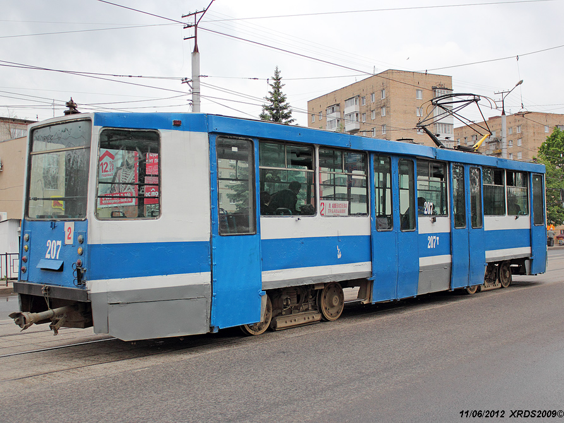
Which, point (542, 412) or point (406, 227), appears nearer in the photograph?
point (542, 412)

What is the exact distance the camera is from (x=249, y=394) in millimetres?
4837

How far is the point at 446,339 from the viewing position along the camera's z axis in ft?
23.0

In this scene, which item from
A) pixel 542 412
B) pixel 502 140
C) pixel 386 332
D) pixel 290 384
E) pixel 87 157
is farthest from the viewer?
pixel 502 140

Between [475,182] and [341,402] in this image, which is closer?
[341,402]

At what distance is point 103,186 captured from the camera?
6231 mm

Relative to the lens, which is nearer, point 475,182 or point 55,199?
point 55,199

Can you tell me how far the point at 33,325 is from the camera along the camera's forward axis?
8951 millimetres

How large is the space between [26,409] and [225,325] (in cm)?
272

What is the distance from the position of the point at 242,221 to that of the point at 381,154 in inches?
136

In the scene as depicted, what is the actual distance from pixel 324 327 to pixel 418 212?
3.39 metres

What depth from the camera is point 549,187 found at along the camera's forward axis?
159 ft

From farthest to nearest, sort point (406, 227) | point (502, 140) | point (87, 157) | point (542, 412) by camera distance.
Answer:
point (502, 140)
point (406, 227)
point (87, 157)
point (542, 412)

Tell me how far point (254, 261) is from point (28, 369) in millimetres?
3043

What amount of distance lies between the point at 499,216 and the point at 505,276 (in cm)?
195

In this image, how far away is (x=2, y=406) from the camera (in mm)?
4636

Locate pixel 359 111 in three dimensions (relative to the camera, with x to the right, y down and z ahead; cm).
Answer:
(939, -1219, 6060)

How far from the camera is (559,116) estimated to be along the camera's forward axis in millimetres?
77129

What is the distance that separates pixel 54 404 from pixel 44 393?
406mm

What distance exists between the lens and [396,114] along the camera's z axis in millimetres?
54835

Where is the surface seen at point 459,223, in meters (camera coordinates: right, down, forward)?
(3.95, 0.26, 11.01)

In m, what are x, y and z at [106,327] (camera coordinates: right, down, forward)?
(-2.08, 1.38, 6.01)

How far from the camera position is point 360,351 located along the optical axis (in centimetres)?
643
